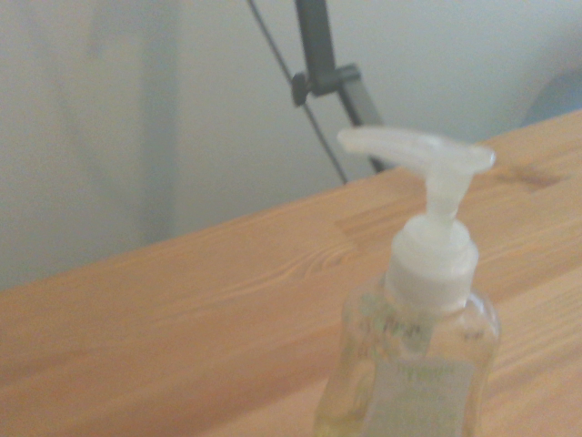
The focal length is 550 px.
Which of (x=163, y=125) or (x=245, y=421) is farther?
(x=163, y=125)

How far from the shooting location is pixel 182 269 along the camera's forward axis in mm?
363

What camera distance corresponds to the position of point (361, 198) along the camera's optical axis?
1.394 ft

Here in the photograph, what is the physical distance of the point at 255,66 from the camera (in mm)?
696

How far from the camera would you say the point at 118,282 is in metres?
0.353

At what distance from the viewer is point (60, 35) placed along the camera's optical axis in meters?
0.575

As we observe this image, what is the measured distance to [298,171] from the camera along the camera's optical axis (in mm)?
822

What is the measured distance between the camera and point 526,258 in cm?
36.9

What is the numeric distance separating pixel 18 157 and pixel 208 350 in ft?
1.427

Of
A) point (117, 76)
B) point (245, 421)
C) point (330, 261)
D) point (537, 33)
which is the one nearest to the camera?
point (245, 421)

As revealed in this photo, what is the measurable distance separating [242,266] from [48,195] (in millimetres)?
403

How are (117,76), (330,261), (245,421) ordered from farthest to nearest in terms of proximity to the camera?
1. (117,76)
2. (330,261)
3. (245,421)

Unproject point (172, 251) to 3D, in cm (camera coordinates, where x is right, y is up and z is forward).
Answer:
(-7.9, -1.8, 37.7)

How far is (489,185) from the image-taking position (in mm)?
438

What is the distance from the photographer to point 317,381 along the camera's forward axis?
29.3cm

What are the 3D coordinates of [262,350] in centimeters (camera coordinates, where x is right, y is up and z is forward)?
(-1.5, -7.1, 30.9)

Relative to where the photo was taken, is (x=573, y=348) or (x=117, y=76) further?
(x=117, y=76)

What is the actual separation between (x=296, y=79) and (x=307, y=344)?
0.970ft

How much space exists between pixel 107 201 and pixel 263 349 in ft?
1.522

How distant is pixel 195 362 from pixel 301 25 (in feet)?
1.093

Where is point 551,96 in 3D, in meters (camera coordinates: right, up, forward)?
(0.462, 0.227, 0.976)

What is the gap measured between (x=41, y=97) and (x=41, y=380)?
40.1 centimetres

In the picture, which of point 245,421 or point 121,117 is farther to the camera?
point 121,117
